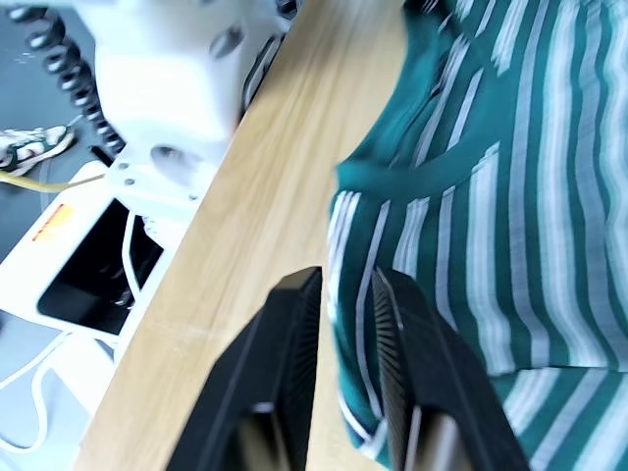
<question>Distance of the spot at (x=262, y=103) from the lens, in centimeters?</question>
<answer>about 21.7 centimeters</answer>
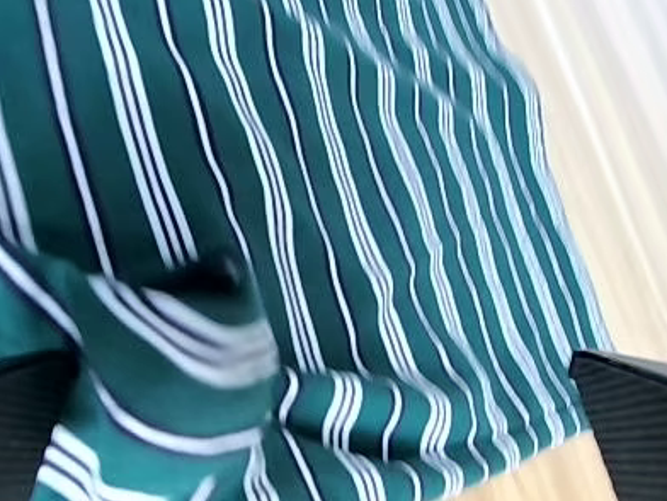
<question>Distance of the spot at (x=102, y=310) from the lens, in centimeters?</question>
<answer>about 11.7 centimeters</answer>
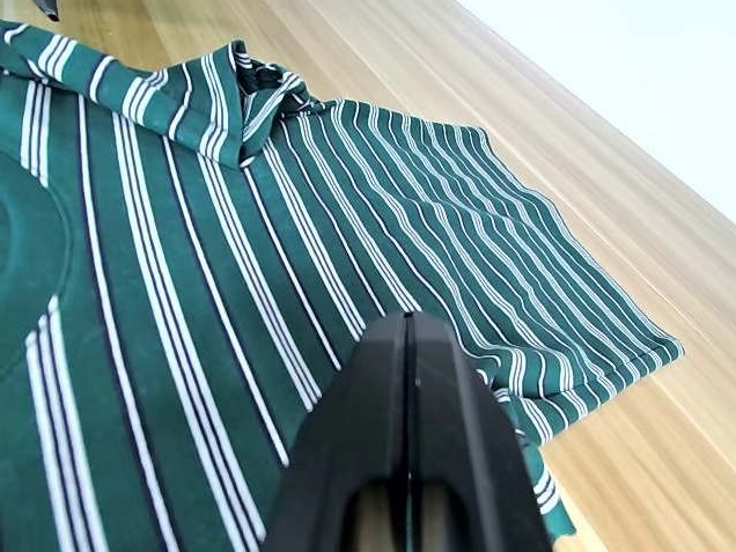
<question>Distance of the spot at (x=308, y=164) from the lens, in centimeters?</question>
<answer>about 25.7 centimeters</answer>
